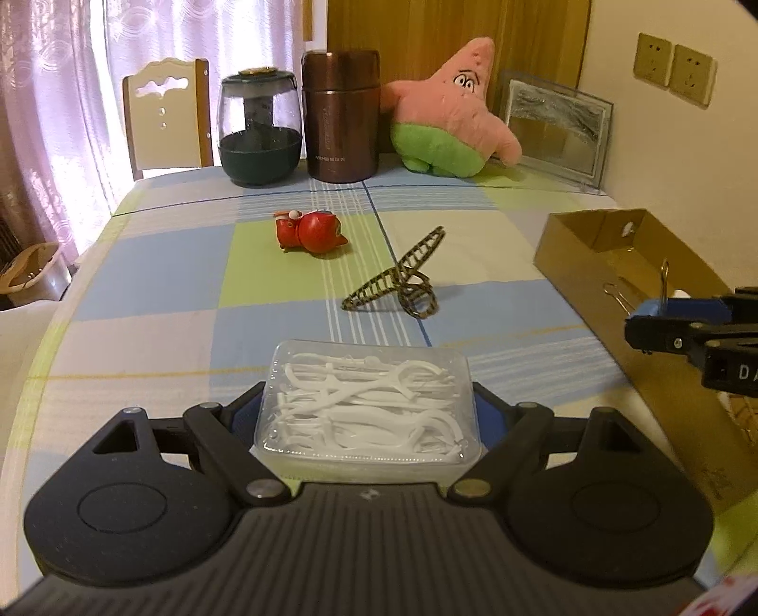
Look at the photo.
Prompt: If told to leave out the wider object, which of the red toy or the brown canister would you keep?
[1] the brown canister [2] the red toy
Response: 2

Prompt: From one position equally far from both, which of the brown canister or the red toy would only fit entirely in the frame at a wider zoom?
[1] the brown canister [2] the red toy
Response: 1

Prompt: If objects in the photo were listed from top to bottom, which of the red toy or the brown canister would come earlier?
[1] the red toy [2] the brown canister
Response: 2

